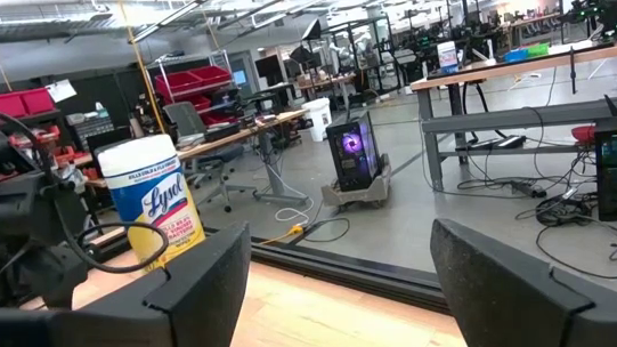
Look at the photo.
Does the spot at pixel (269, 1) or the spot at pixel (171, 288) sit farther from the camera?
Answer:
The spot at pixel (269, 1) is deeper.
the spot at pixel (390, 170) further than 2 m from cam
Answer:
Yes.
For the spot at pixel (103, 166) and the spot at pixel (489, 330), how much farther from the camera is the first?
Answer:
by 0.44 m
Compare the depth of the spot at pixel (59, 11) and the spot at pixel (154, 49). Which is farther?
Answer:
The spot at pixel (154, 49) is more distant.
